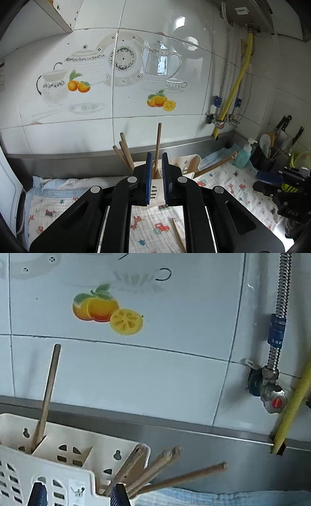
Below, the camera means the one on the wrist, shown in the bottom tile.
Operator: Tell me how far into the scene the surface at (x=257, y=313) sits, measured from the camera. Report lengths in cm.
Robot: 38.9
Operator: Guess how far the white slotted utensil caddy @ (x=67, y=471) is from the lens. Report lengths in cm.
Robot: 26.8
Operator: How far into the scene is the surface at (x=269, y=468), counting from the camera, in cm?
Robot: 45.3
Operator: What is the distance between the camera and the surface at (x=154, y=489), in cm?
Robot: 26.7
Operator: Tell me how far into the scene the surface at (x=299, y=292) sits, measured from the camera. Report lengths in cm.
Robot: 37.4
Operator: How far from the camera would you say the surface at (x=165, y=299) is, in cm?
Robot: 38.4
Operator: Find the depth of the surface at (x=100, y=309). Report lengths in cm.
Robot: 38.7
